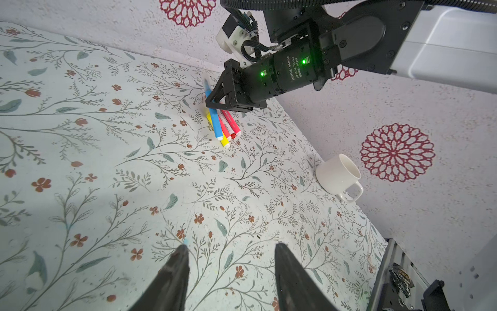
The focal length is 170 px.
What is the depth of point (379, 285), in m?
0.402
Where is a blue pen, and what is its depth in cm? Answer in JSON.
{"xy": [214, 117], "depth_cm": 41.8}
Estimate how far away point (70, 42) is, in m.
0.358
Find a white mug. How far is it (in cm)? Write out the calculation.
Pixel: (337, 174)
Endpoints: (325, 190), (358, 170)
Size in pixels = sqrt((358 - 325)**2 + (190 - 170)**2) = 39 px
Real size ~ 11.0 cm
Distance from the camera = focal length * real size / size in pixels = 170 * 11.0 / 39 = 47.9 cm
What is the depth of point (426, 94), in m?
0.485
